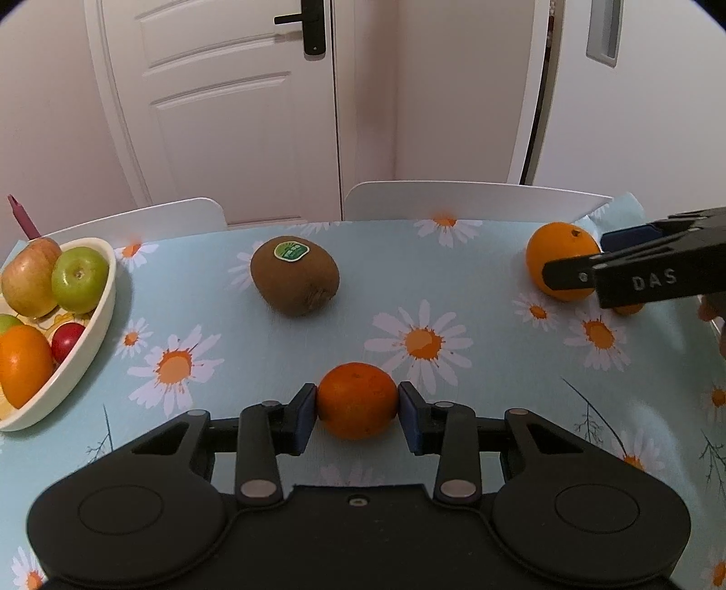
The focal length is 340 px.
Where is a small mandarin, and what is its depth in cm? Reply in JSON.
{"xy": [357, 401], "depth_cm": 13.2}
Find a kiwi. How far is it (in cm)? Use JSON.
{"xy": [295, 276], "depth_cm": 19.2}
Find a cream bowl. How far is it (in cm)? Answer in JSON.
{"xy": [102, 312], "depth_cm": 17.8}
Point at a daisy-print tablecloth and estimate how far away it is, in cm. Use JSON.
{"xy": [476, 290], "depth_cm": 22.6}
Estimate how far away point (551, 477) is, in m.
0.06
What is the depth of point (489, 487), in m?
0.14
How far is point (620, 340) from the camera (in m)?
0.19
